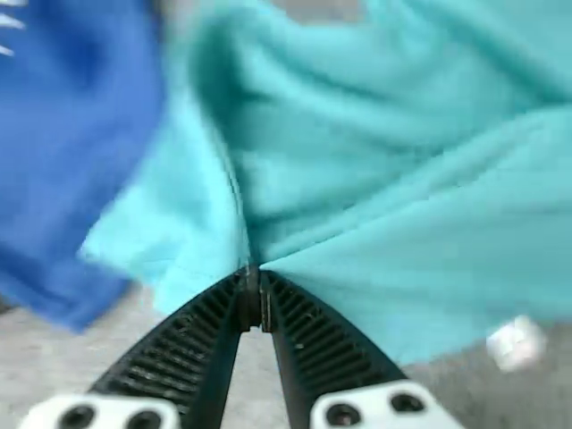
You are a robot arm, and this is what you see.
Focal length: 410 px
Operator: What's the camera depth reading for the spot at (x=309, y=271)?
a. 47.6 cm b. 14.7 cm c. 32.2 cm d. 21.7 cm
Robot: b.
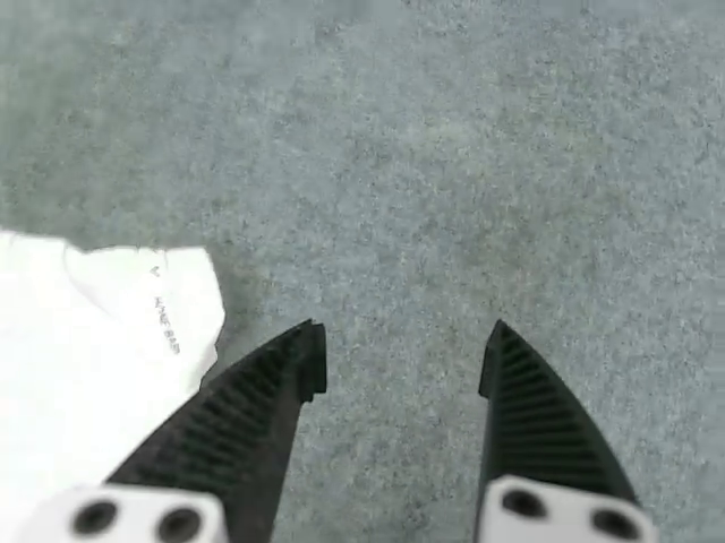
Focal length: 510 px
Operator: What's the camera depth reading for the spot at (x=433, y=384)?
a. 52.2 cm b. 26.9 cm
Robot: b.
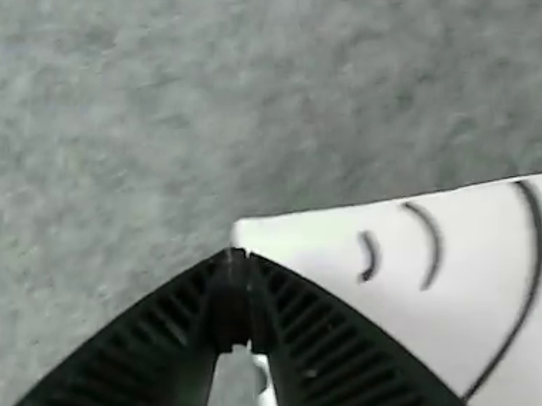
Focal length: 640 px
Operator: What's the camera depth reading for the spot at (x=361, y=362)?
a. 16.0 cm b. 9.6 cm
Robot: b.
